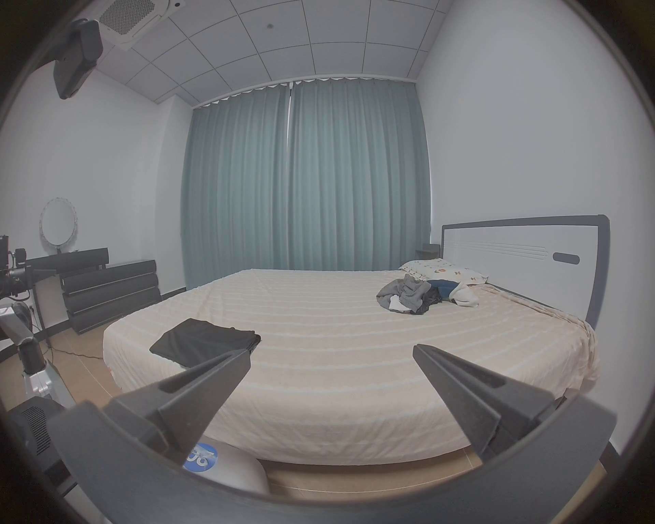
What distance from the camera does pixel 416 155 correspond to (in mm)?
1745

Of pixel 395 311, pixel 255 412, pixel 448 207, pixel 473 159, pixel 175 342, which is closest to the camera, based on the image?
pixel 255 412

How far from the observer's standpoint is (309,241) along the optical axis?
1985 millimetres

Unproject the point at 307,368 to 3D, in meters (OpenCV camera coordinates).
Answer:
(-0.049, 0.262, 0.397)

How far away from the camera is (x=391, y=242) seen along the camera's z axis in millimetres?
1940

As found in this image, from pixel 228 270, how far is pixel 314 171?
63.80 inches

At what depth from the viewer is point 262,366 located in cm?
39.5

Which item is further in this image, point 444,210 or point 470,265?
point 444,210

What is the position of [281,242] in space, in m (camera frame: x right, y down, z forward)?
(-0.528, -0.236, 2.006)

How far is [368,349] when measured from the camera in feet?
1.545

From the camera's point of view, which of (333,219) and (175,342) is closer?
(175,342)

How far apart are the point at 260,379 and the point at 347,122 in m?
2.422

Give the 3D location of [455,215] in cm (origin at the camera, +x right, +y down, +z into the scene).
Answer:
(116.7, -42.3, 136.1)

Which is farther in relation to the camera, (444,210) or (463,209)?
(444,210)

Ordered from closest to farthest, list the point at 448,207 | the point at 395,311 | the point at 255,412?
the point at 255,412, the point at 395,311, the point at 448,207

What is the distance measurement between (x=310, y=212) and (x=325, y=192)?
27.8cm

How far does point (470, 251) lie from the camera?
1.152 m

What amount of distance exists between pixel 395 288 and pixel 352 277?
64.9cm

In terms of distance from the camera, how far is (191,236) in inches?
81.82

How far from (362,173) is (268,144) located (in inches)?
47.08

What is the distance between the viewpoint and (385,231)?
1.909m

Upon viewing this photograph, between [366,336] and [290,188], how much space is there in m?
1.835

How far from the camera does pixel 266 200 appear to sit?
1952 mm
